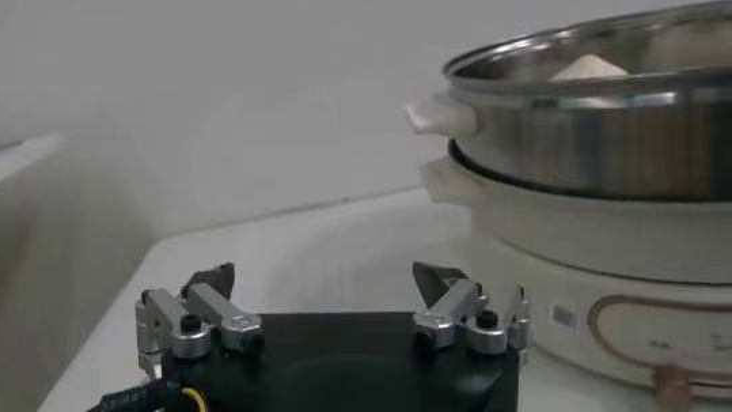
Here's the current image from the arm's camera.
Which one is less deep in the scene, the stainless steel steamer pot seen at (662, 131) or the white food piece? The stainless steel steamer pot.
